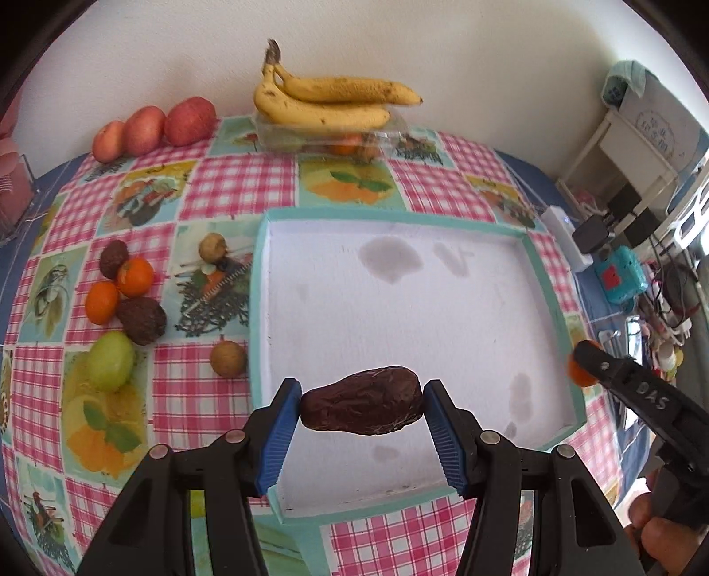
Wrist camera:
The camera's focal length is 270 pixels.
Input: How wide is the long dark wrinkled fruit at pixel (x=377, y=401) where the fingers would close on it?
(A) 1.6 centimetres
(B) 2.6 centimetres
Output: B
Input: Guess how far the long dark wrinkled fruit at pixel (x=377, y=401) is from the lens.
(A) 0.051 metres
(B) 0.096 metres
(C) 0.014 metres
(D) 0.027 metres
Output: B
